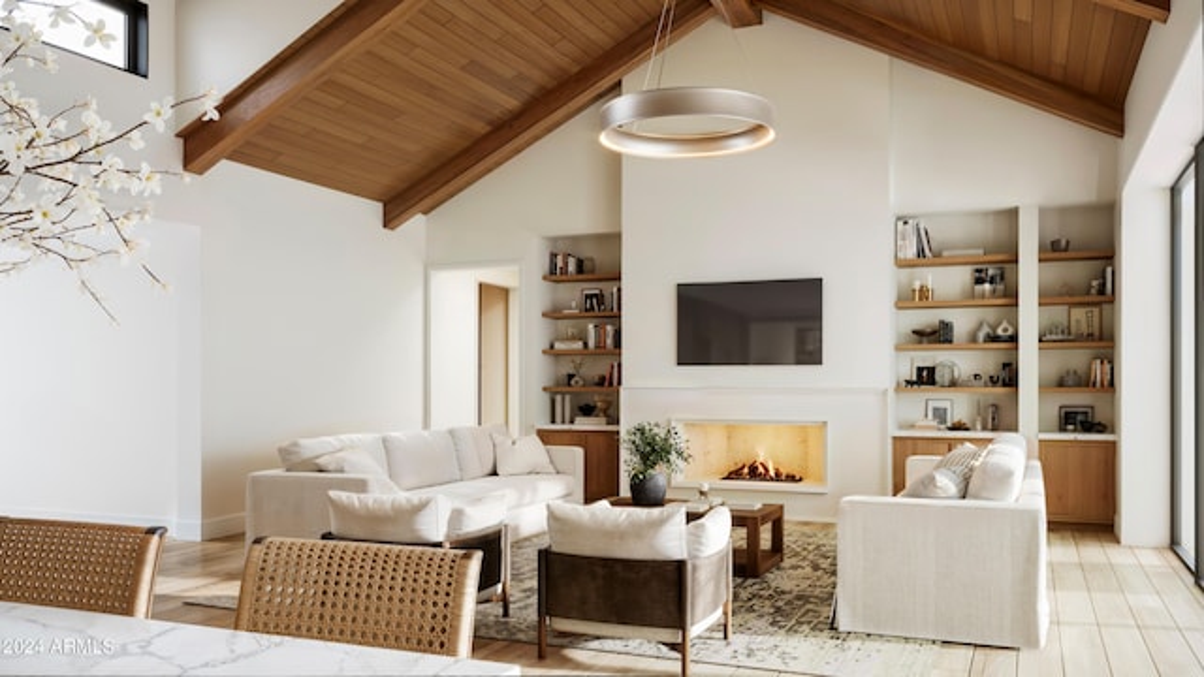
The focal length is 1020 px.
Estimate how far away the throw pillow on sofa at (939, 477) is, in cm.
476.6
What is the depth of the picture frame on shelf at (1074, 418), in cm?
801.6
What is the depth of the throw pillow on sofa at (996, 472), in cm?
459.8
